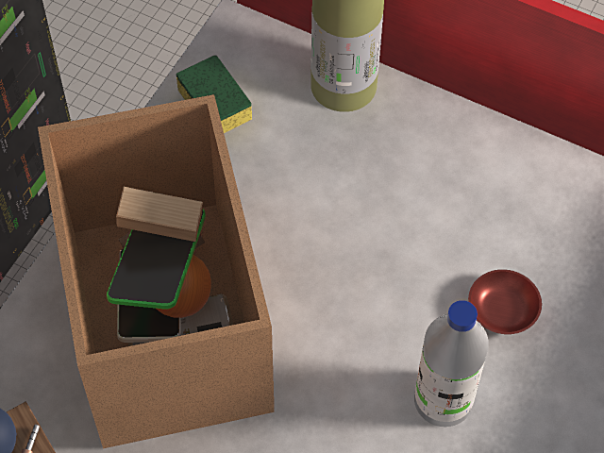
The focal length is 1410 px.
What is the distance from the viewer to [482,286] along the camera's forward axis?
5.577 ft

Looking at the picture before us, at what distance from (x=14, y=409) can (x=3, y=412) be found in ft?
0.185

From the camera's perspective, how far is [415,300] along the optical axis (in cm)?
170.4

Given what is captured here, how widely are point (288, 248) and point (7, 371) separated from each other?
37.0 cm

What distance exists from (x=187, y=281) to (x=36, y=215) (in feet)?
3.385

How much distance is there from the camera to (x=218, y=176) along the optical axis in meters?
1.634

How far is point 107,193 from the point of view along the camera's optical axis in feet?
5.550

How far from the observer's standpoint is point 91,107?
270.4cm

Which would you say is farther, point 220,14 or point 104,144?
point 220,14

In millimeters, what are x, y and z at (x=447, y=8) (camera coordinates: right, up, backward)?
(188, 282, -1816)

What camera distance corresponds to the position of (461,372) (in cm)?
149.3

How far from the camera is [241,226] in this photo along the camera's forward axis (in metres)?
1.500

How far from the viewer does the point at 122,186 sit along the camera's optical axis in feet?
5.529

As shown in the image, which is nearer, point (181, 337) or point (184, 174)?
point (181, 337)

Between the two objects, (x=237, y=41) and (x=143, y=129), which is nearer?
(x=143, y=129)

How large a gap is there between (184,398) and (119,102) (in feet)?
4.149

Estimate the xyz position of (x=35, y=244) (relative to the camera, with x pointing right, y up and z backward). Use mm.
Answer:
(-482, -33, -2546)

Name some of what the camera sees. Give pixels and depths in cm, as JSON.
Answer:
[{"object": "block", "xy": [159, 213], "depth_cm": 155.7}, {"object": "sponge", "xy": [219, 84], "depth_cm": 182.4}]
